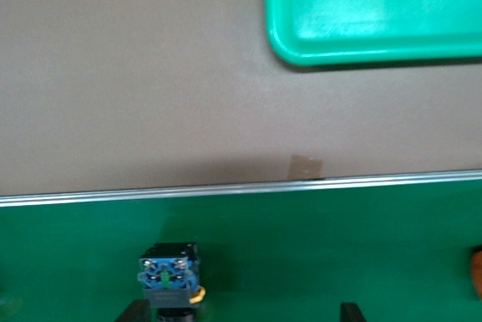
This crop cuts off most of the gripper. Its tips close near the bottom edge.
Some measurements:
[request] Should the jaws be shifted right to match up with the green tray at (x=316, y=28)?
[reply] Yes.
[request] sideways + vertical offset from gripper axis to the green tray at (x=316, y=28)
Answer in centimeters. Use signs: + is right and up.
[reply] (5.0, 18.3)
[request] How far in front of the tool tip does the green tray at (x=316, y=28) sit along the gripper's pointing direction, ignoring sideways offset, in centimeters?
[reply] 12.3
